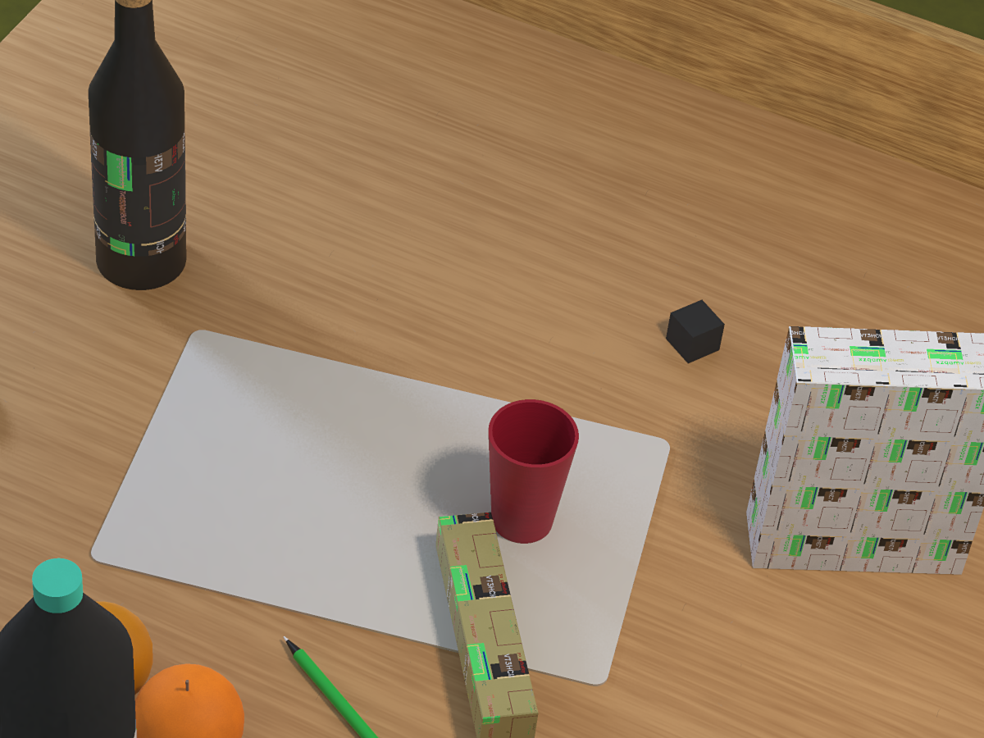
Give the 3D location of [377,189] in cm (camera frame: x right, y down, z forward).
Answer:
(-10.0, -15.8, 230.1)

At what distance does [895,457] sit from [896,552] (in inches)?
4.46

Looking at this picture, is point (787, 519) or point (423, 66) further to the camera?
point (423, 66)

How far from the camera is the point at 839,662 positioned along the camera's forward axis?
78.17 inches

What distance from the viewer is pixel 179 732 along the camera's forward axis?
5.975 feet

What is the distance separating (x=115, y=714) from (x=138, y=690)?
23.8cm

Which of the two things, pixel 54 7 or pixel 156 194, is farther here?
pixel 54 7

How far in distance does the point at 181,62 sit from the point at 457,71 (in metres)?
0.253

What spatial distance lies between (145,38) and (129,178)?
12.7cm

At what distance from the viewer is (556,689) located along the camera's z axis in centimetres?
194.9

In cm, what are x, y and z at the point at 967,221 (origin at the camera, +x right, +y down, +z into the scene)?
(42.2, -13.1, 233.0)

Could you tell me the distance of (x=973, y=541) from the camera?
81.80 inches

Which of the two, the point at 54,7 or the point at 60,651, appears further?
the point at 54,7

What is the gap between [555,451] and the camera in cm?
202.1

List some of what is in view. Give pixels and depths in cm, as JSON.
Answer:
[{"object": "block", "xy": [694, 331], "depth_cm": 216.6}]

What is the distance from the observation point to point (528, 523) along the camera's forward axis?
2.016 meters

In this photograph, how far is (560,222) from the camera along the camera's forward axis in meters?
2.290

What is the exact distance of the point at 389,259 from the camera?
88.29 inches
